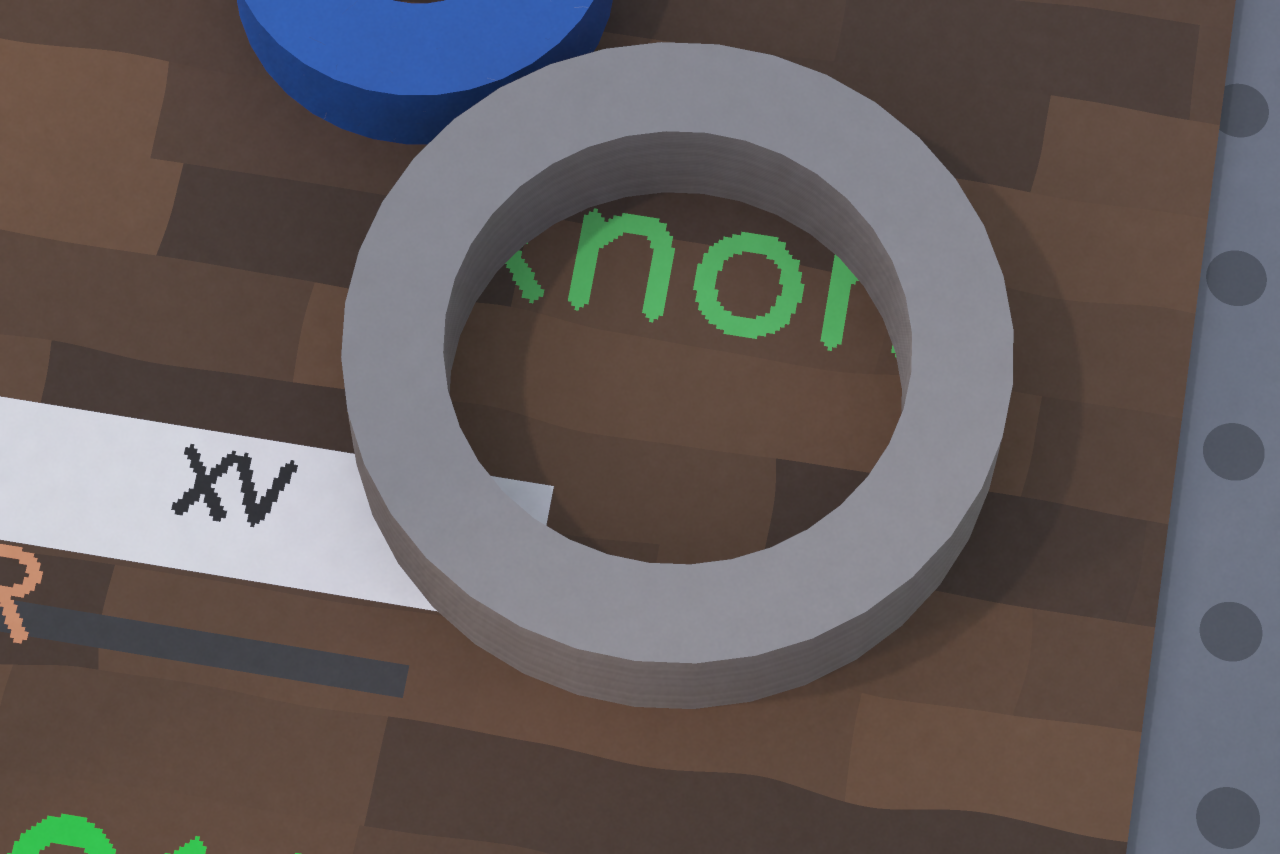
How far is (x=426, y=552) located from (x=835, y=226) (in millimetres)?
93

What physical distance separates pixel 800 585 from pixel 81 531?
0.121 m

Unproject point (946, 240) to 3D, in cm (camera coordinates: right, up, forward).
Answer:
(5.0, 3.1, 64.6)

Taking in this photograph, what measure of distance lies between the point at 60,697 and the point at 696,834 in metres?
0.106

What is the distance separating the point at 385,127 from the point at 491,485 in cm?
7.7

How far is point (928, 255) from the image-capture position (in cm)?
64.5

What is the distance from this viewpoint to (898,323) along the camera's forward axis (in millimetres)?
655

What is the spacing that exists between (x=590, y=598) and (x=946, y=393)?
0.067 metres

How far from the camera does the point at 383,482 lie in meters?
0.630

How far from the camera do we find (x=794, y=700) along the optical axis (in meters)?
0.642

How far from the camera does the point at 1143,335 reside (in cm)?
66.6

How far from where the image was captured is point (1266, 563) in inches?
25.76

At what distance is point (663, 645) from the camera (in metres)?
0.620

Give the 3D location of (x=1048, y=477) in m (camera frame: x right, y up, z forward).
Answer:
(0.068, -0.008, 0.656)

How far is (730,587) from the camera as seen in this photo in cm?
62.3

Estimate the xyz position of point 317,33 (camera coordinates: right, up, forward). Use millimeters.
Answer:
(-54, 66, 664)

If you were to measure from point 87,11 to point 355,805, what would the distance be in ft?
0.497

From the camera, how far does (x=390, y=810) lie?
63.5 cm
